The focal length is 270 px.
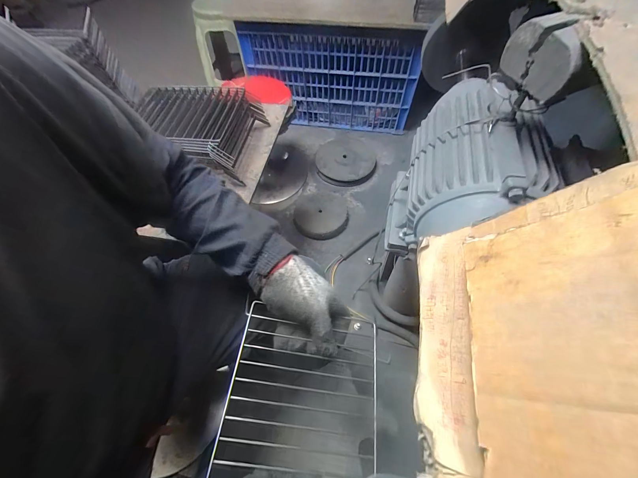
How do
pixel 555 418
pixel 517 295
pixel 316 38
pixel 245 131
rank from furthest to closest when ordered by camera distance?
pixel 316 38 → pixel 245 131 → pixel 517 295 → pixel 555 418

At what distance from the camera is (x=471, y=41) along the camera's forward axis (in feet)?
2.06

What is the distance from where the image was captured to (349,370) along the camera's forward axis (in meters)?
0.87

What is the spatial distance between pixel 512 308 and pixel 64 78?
36.9cm

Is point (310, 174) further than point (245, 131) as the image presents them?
Yes

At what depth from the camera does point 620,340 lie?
0.12 metres

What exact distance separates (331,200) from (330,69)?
1.995 ft

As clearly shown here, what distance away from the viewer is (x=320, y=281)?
14.63 inches

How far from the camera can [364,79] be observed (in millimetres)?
1262

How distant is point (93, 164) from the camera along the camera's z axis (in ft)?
0.83

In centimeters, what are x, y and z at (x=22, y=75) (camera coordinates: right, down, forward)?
(-20.9, -11.6, 19.3)

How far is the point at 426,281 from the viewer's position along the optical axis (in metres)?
0.26

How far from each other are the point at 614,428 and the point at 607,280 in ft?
0.21

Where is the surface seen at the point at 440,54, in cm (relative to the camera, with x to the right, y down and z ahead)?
(30.3, -46.0, 68.3)

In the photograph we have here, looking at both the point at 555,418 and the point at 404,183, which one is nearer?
the point at 555,418

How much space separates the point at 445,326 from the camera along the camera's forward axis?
0.23 meters

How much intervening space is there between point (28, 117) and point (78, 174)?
0.174 feet

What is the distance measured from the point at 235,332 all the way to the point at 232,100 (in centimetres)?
52.9

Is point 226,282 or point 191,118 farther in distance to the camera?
point 191,118

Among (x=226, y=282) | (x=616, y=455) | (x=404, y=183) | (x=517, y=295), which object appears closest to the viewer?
(x=616, y=455)

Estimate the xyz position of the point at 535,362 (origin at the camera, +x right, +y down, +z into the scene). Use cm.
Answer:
(11.6, 6.6, 14.7)

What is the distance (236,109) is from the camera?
669 millimetres

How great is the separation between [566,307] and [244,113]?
71.6 centimetres
